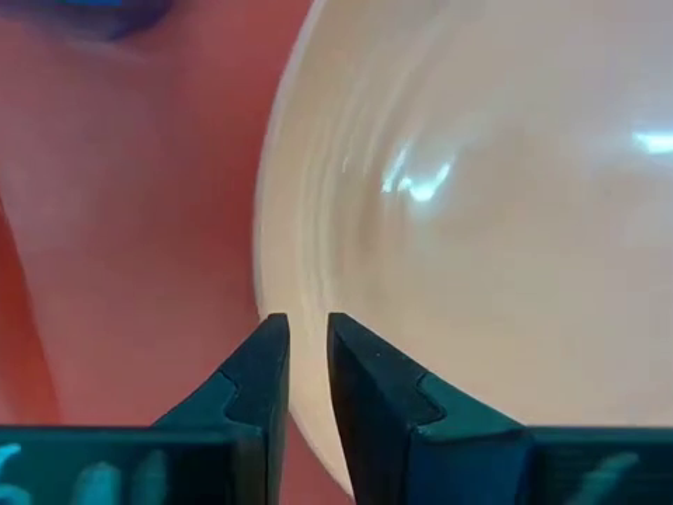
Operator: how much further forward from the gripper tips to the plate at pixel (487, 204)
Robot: 0.058 meters
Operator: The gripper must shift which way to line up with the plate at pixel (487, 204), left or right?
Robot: Right
